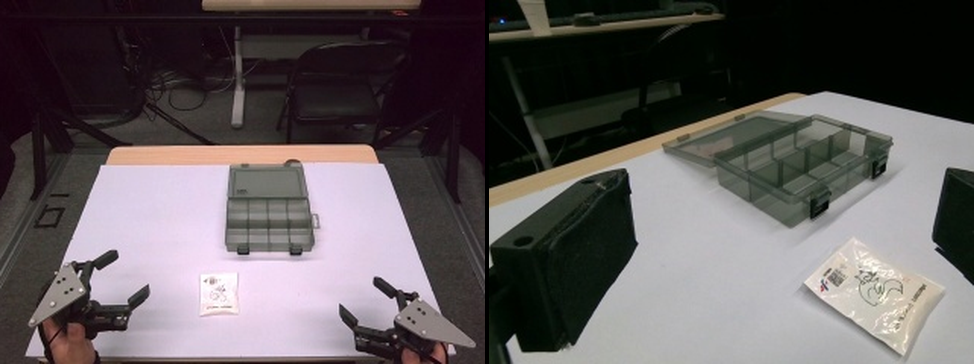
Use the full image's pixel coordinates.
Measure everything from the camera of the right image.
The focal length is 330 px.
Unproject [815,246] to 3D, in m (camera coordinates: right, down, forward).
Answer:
(0.081, 0.062, 0.308)

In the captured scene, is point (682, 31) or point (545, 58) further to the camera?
point (545, 58)

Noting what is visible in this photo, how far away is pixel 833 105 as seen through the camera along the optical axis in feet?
2.16

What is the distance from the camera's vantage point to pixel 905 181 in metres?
0.40

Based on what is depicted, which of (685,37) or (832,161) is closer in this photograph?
(832,161)

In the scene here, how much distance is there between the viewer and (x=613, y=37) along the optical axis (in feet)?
3.43

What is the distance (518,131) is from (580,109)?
0.34 meters

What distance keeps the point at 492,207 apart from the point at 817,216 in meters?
0.37

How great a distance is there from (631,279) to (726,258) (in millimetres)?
82

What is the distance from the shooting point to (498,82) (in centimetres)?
156.3

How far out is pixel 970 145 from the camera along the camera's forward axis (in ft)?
1.55

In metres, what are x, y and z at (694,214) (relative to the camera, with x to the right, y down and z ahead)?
(-0.040, 0.036, 0.367)

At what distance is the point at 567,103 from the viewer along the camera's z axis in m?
1.61

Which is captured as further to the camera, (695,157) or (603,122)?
(603,122)

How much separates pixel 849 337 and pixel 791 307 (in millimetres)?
47

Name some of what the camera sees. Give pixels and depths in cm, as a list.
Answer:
- packet [874, 291]: 24.8 cm

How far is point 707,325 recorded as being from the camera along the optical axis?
245 mm

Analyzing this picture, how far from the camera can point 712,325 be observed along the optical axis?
0.24 metres
